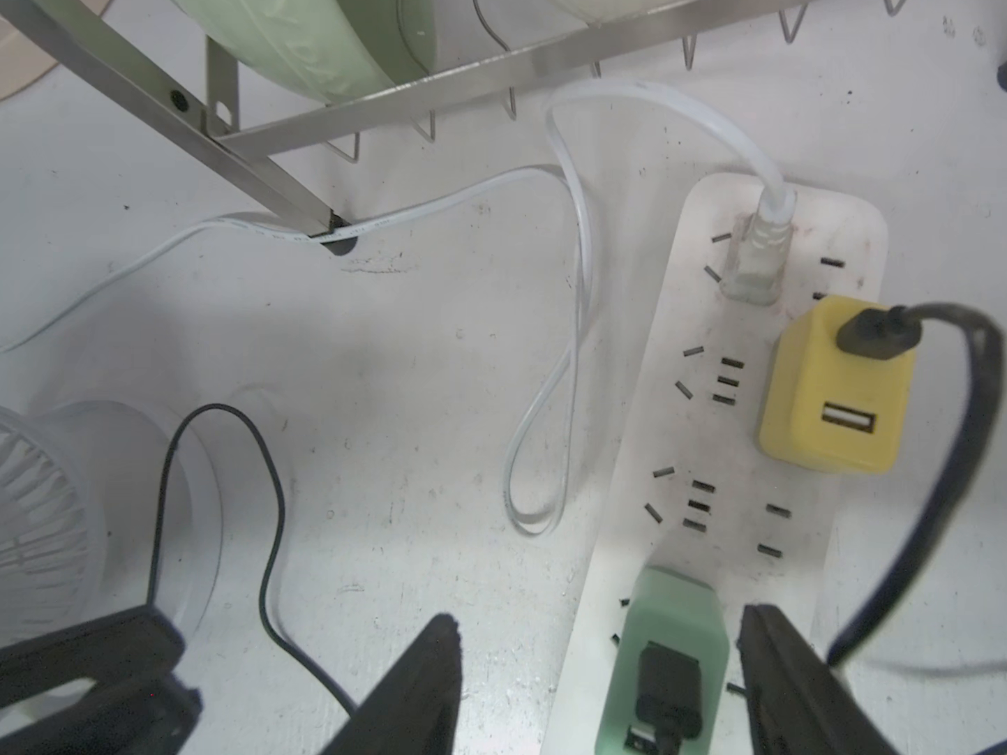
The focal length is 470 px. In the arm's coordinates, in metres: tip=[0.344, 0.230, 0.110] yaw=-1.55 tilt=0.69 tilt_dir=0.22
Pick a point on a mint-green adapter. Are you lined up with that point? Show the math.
Mint-green adapter: pixel (668, 619)
Going straight down, the gripper lands at: (601, 541)
Gap right in the picture ≈ 0.023 m
Gap up in the picture ≈ -0.013 m
Picture right, in the arm's axes = (cos(yaw), sin(yaw)) = (cos(-1.55), sin(-1.55)) = (0.021, -1.000)
Picture up, in the arm's axes = (-sin(yaw), cos(yaw)) = (1.000, 0.021)
Move = gap right × picture right + gap up × picture up = 0.023 × (0.021, -1.000) + (-0.013) × (1.000, 0.021) = (-0.013, -0.023) m
Goal = tip + move = (0.344, 0.230) + (-0.013, -0.023) = (0.331, 0.207) m
Distance to move = √((-0.013)² + (-0.023)²) = 0.026 m
Lined up (within 0.02 m)? 0.026 ≥ 0.02, so no
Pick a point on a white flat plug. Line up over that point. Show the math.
White flat plug: pixel (758, 255)
Going straight down, the gripper lands at: (601, 541)
Gap right in the picture ≈ 0.061 m
Gap up in the picture ≈ 0.100 m
Picture right, in the arm's axes = (cos(yaw), sin(yaw)) = (cos(-1.55), sin(-1.55)) = (0.021, -1.000)
Picture up, in the arm's axes = (-sin(yaw), cos(yaw)) = (1.000, 0.021)
Move = gap right × picture right + gap up × picture up = 0.061 × (0.021, -1.000) + 0.100 × (1.000, 0.021) = (0.101, -0.059) m
Goal = tip + move = (0.344, 0.230) + (0.101, -0.059) = (0.445, 0.171) m
Distance to move = √(0.101² + (-0.059)²) = 0.117 m
Already lined up (within 0.02 m)? 0.117 ≥ 0.02, so no
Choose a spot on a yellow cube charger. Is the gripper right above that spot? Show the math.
Yellow cube charger: pixel (826, 393)
Going straight down, the gripper lands at: (601, 541)
Gap right in the picture ≈ 0.067 m
Gap up in the picture ≈ 0.048 m
Picture right, in the arm's axes = (cos(yaw), sin(yaw)) = (cos(-1.55), sin(-1.55)) = (0.021, -1.000)
Picture up, in the arm's axes = (-sin(yaw), cos(yaw)) = (1.000, 0.021)
Move = gap right × picture right + gap up × picture up = 0.067 × (0.021, -1.000) + 0.048 × (1.000, 0.021) = (0.049, -0.066) m
Goal = tip + move = (0.344, 0.230) + (0.049, -0.066) = (0.393, 0.164) m
Distance to move = √(0.049² + (-0.066)²) = 0.082 m
Lined up (within 0.02 m)? 0.082 ≥ 0.02, so no
